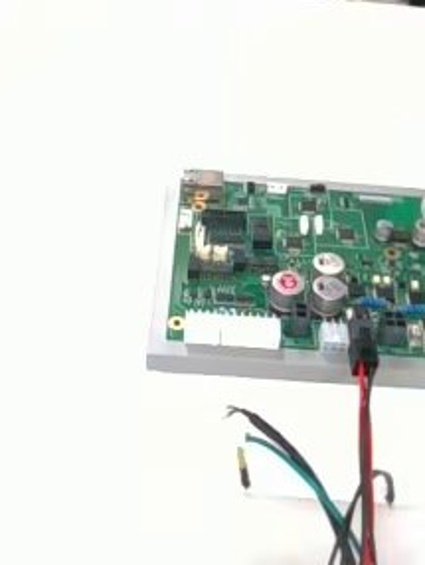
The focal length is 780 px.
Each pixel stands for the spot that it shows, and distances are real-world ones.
A straight line from the point at (254, 184) to the point at (400, 174) would be 13 in long.
Of the two, the point at (28, 263) and the point at (254, 184), the farther is the point at (28, 263).
The point at (273, 236) and the point at (265, 210) sit about 1 in from each other.
The front-to-back separation from the point at (273, 236) back to the point at (91, 255) is 8 in.
